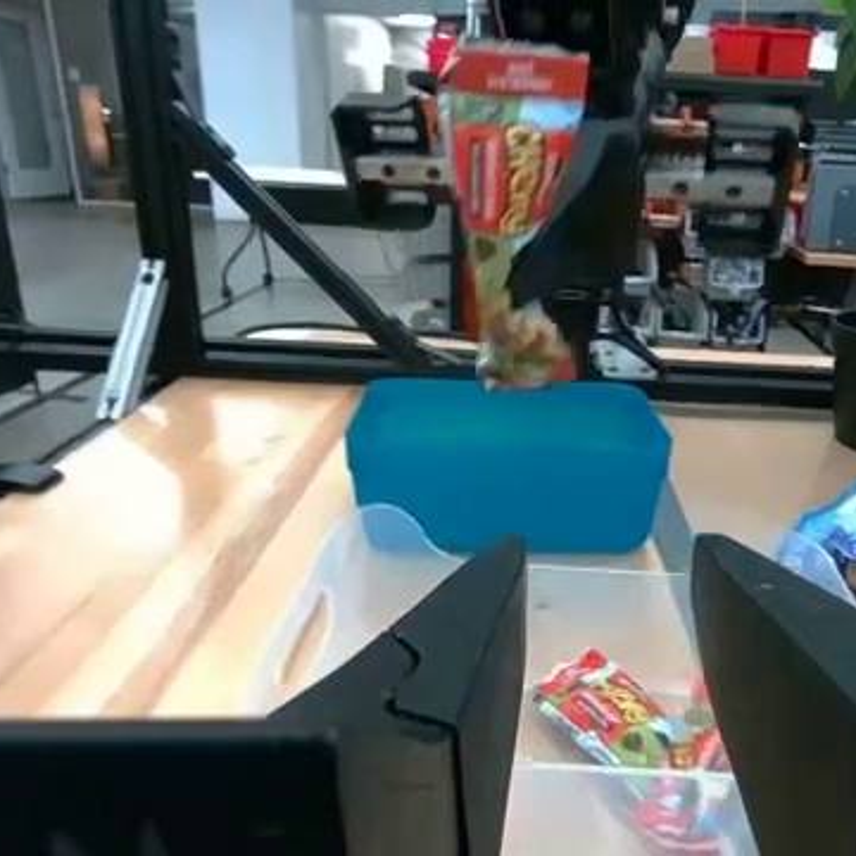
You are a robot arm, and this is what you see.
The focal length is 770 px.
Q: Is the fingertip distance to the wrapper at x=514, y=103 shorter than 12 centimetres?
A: no
